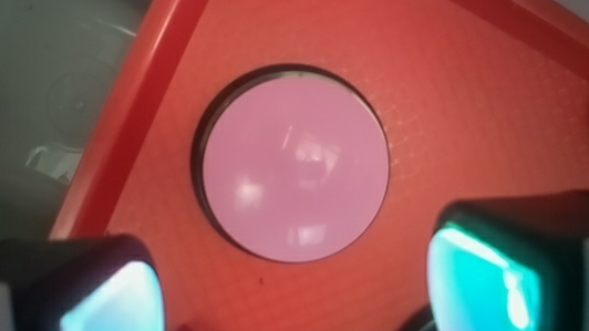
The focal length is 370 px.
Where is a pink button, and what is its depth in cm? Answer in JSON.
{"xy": [297, 155], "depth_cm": 13.6}
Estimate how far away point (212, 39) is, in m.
0.16
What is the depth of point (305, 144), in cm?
13.6
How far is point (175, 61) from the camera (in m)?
0.16
